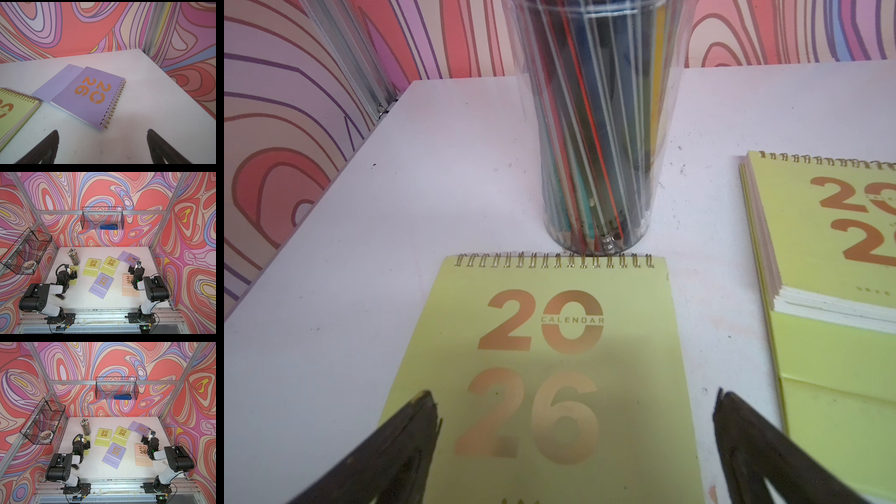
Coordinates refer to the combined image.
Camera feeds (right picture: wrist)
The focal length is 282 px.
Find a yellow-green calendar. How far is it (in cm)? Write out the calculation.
Pixel: (546, 349)
Opposite edges: (395, 379), (685, 379)
Size in the image = 685 - 395 = 290 px
Physical size ≈ 14.7 cm
Distance = focal length · physical size / size in the image = 282 · 14.7 / 290 = 14.3 cm
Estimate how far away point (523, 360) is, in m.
0.147
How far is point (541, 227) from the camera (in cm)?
22.0
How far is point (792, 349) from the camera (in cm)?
15.4
